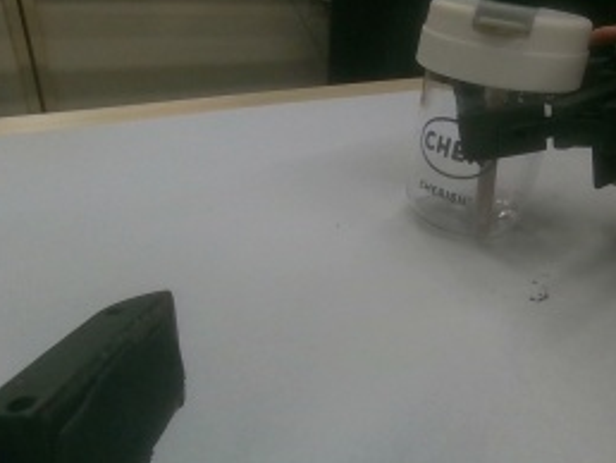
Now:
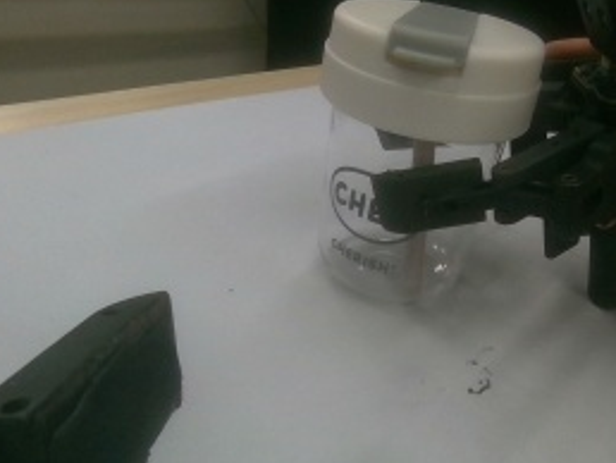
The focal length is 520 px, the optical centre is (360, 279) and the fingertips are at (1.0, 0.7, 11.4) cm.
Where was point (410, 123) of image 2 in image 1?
[488, 75]
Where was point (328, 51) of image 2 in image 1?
[426, 30]
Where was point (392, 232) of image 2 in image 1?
[472, 164]
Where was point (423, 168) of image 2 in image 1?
[497, 111]
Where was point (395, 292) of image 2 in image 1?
[469, 227]
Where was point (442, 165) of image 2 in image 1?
[513, 105]
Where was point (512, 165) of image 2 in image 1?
[568, 99]
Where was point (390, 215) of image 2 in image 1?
[472, 143]
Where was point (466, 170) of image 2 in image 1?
[532, 107]
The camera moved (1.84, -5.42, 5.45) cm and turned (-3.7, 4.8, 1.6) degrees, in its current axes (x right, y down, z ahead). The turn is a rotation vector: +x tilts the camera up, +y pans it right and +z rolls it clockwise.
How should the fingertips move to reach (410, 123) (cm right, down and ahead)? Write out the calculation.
Same point in image 1: (488, 75)
Lens distortion: small
Corrected for the turn = (488, 75) rotated by (3.7, -4.8, -1.6) degrees = (439, 36)
Parallax in y = 36 - 123 = -87 px
Pixels from centre = 36 - 279 = -243 px
Depth = (focal length * move down - pixels from centre * move ahead) / parallax = (520 * (-5.42) - (-243) * 5.45) / (-87) = (-2818.4 - (-1324.35)) / (-87) = -1494.05 / (-87) = 17.2 cm
Right of the camera = (x - centre x) * depth / focal length = (410 - 360) * 17.2 / 520 = 1.7 cm
Down from the camera = (y - centre y) * depth / focal length = (123 - 279) * 17.2 / 520 = -5.2 cm
From the fingertips = (right, down, depth) - fingertips = (1.7, -5.2, 17.2) - (1.0, 0.7, 11.4) = (0.7, -5.9, 5.8) cm
Would closing now pinch that exact spot? no
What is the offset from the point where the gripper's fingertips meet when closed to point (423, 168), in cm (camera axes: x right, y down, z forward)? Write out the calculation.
Same point in image 1: (497, 111)
Lens distortion: small
Corrected for the turn = (497, 111) rotated by (3.7, -4.8, -1.6) degrees = (449, 73)
Parallax in y = 73 - 168 = -95 px
Pixels from centre = 73 - 279 = -206 px
Depth = (focal length * move down - pixels from centre * move ahead) / parallax = (520 * (-5.42) - (-206) * 5.45) / (-95) = (-2818.4 - (-1122.7)) / (-95) = -1695.7 / (-95) = 17.8 cm
Right of the camera = (x - centre x) * depth / focal length = (423 - 360) * 17.8 / 520 = 2.2 cm
Down from the camera = (y - centre y) * depth / focal length = (168 - 279) * 17.8 / 520 = -3.8 cm
From the fingertips = (right, down, depth) - fingertips = (2.2, -3.8, 17.8) - (1.0, 0.7, 11.4) = (1.2, -4.5, 6.4) cm
Would closing now pinch that exact spot? no
